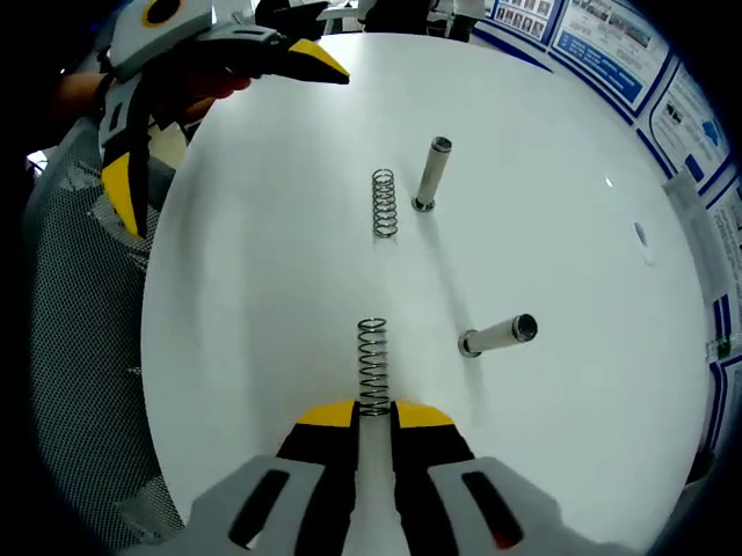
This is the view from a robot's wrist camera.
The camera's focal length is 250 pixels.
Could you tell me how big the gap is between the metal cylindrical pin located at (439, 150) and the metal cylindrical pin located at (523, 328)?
85 millimetres

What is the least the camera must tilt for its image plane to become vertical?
69 degrees

